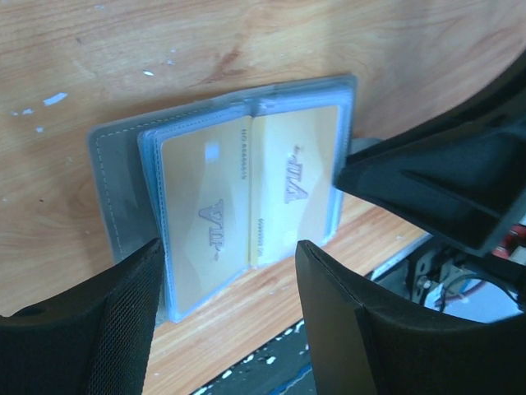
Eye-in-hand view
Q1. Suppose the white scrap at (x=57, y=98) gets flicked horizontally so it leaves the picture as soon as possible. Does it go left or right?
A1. Left

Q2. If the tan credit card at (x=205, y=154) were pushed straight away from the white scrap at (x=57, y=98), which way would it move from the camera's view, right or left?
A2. Right

